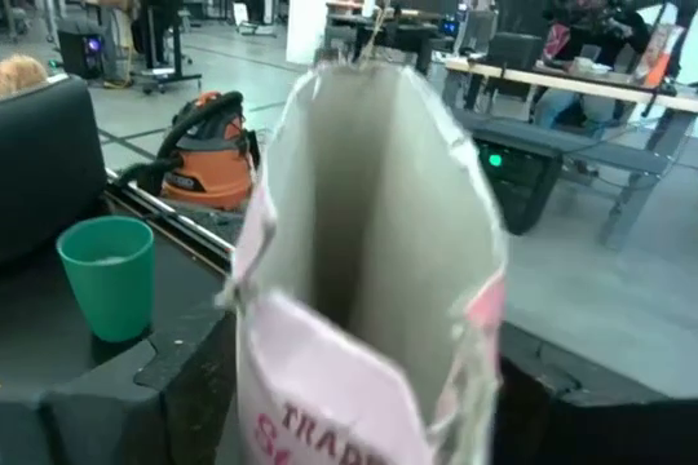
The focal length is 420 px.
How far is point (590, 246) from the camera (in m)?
2.389
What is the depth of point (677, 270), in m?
2.218
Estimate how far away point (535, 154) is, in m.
2.230
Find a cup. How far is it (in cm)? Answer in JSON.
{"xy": [107, 244], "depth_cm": 40.2}
